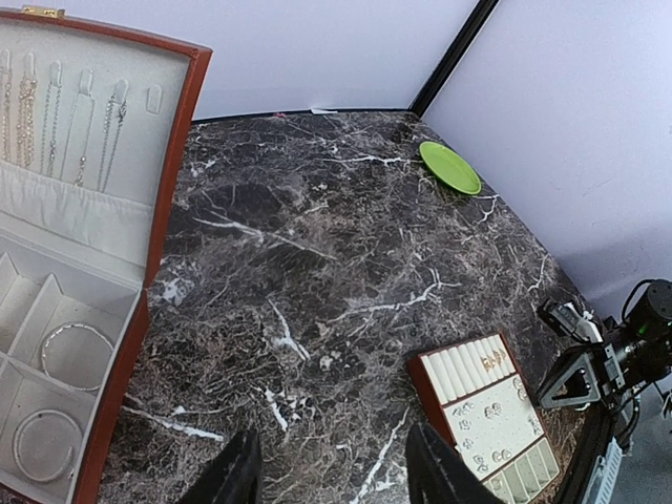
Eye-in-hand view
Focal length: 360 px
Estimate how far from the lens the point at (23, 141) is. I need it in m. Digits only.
0.188

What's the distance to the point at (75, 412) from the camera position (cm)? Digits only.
20.8

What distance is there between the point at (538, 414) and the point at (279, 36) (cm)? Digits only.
63.4

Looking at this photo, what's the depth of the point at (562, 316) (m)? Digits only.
0.372

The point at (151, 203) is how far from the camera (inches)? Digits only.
8.6

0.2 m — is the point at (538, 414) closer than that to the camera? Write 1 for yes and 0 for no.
0

